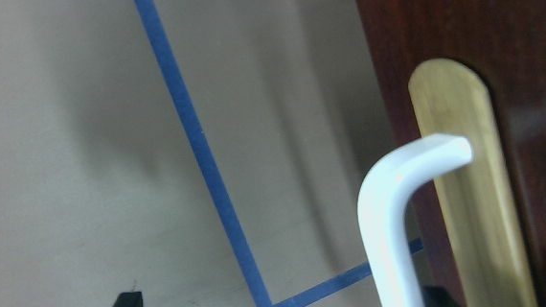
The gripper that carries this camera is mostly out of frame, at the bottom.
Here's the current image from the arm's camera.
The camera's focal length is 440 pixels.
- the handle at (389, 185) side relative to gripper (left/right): Right.
